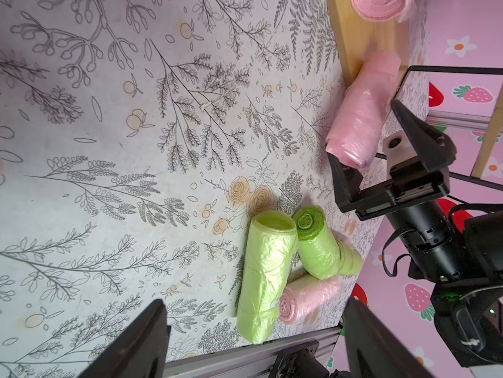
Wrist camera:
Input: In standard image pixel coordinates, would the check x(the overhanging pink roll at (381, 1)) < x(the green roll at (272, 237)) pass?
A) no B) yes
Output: A)
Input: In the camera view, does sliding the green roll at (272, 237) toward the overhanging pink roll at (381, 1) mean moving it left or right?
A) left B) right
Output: B)
